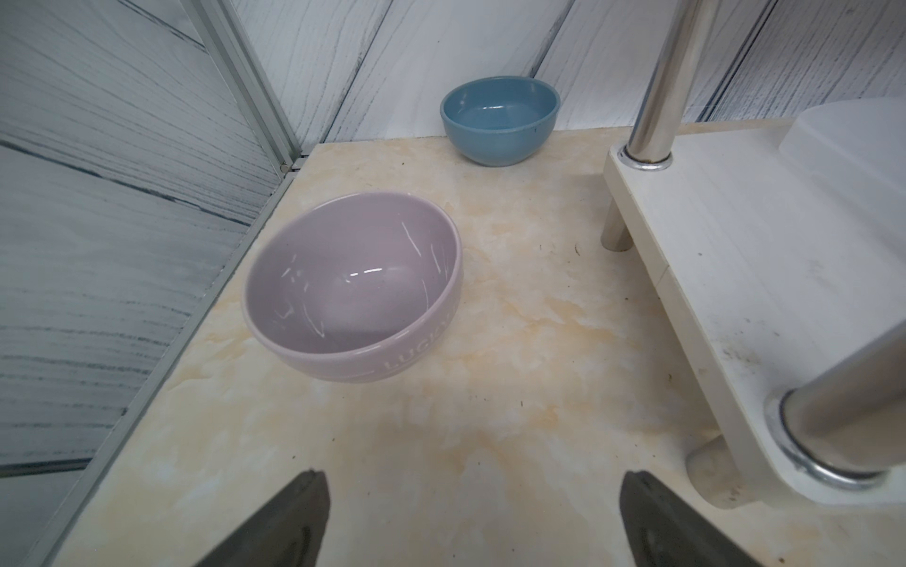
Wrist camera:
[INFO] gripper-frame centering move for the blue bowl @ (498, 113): 3.9 cm right; 10.3 cm up
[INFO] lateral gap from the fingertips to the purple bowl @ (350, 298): 7.4 cm left
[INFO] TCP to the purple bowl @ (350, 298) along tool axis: 12.3 cm
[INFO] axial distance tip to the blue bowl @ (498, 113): 34.2 cm
